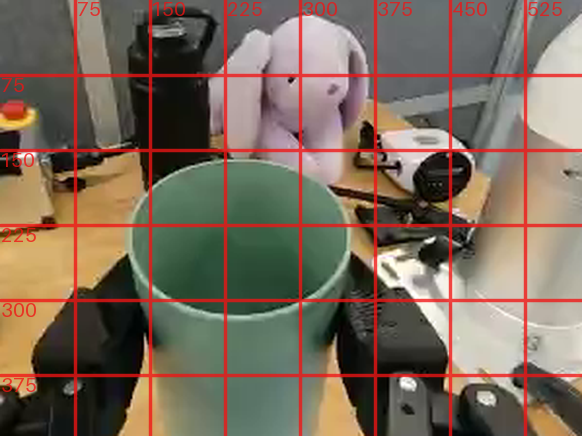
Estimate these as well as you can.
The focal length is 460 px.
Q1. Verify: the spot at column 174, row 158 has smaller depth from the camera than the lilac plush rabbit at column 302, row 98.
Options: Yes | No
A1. Yes

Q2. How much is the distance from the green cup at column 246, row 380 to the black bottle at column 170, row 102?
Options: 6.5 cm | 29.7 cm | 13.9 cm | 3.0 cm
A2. 29.7 cm

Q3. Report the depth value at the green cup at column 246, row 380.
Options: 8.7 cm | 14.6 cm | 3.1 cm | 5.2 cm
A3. 14.6 cm

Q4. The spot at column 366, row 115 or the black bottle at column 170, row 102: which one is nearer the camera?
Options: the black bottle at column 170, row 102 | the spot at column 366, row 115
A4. the black bottle at column 170, row 102

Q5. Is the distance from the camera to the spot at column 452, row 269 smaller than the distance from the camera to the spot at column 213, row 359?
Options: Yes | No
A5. No

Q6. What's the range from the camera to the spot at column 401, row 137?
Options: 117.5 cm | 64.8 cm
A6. 64.8 cm

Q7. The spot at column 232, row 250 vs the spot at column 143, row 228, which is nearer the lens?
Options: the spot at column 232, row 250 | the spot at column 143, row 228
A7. the spot at column 143, row 228

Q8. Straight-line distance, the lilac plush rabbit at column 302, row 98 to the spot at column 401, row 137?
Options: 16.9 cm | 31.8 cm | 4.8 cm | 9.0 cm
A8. 16.9 cm

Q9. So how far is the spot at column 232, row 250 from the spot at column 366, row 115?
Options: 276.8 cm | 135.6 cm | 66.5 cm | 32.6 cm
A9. 66.5 cm

